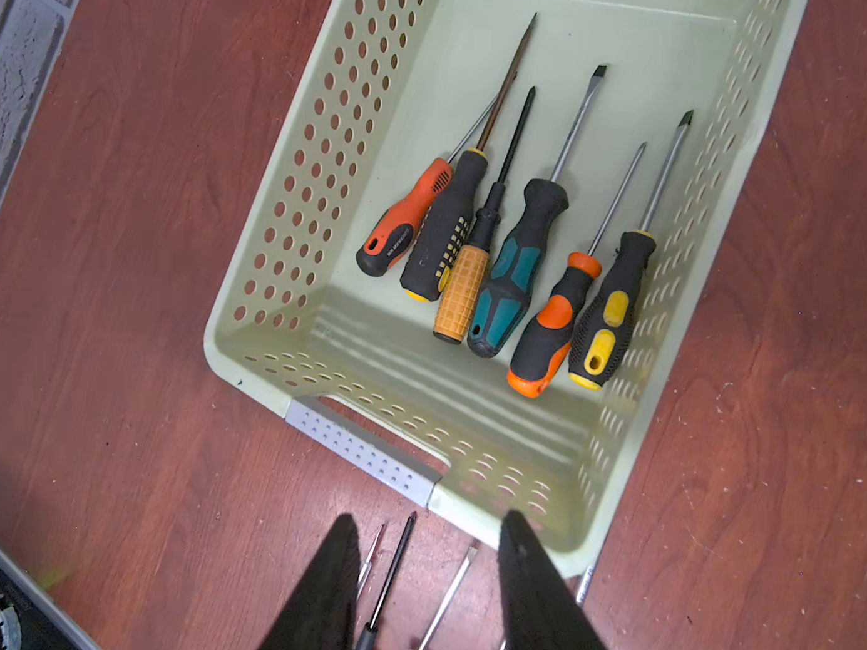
After a quarter turn clockwise of the image, which of the orange-and-black screwdriver @ x=542, y=348 or the orange-handled screwdriver @ x=392, y=236 lies closer to the left edge? The orange-and-black screwdriver.
When adding a border on one side to centre the light green bin @ x=680, y=6, which side gets the border, right or left? Right.
Which sideways nudge to the orange-handled screwdriver @ x=392, y=236 is the risky one with the orange-and-black screwdriver @ x=542, y=348 nearby, right or left from the camera's view? Right.
Suppose a toy car drives from the light green bin @ x=680, y=6 straight to the photo's right side. Does it have to cross the middle of the photo? No.
Suppose the photo is turned upside down. Does the orange-and-black screwdriver @ x=542, y=348 end up nearer the top than the orange-handled screwdriver @ x=392, y=236? Yes.
